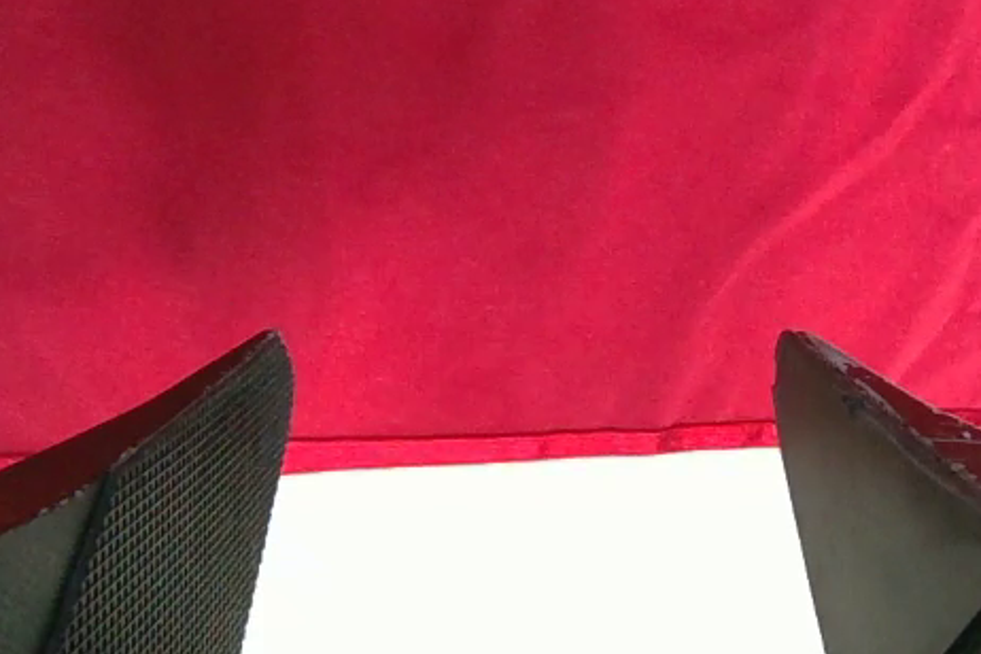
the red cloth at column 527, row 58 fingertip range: 2.5in
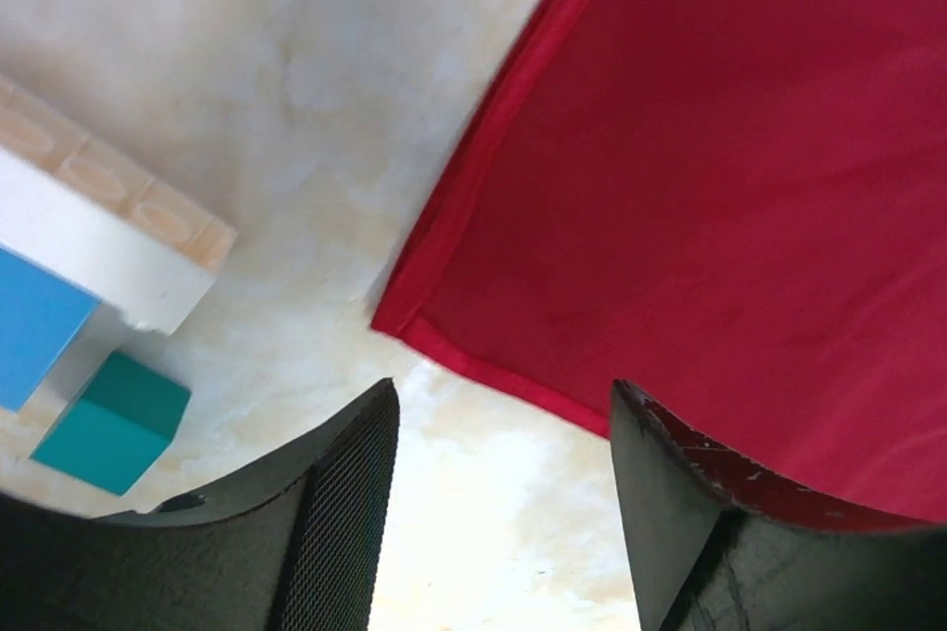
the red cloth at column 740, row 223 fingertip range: 4.1in
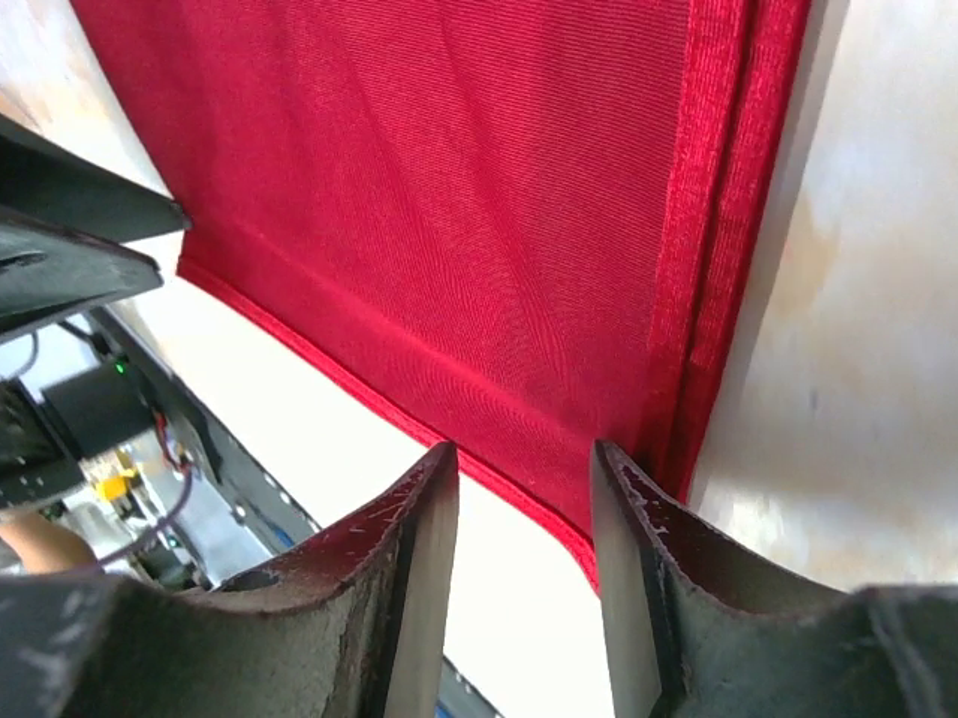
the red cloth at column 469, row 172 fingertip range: 2.5in
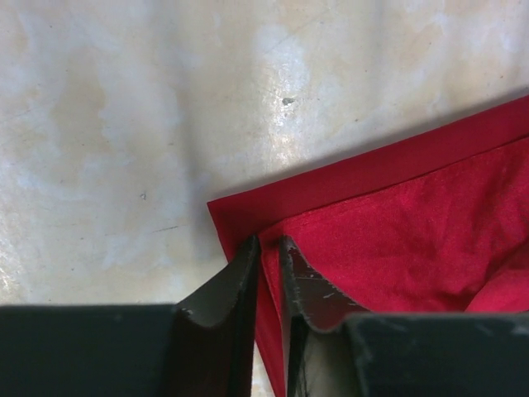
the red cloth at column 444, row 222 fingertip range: 3.9in
